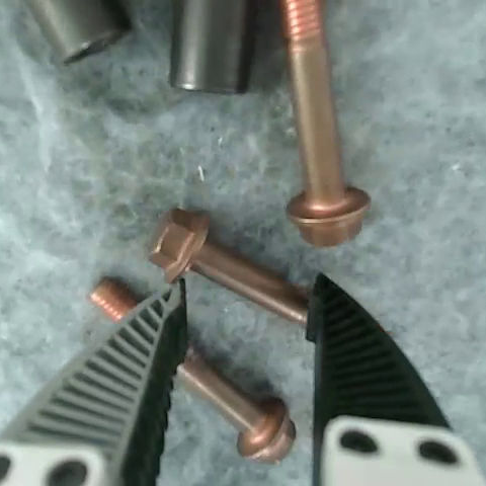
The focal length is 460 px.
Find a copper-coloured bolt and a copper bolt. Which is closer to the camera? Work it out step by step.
Copper-coloured bolt: pixel (329, 210), depth ≈ 11.4 cm
Copper bolt: pixel (264, 424), depth ≈ 13.9 cm
Comparison: 11.4 < 13.9
Answer: copper-coloured bolt
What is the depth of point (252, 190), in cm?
11.9
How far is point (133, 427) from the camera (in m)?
0.082
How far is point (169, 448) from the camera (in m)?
0.153
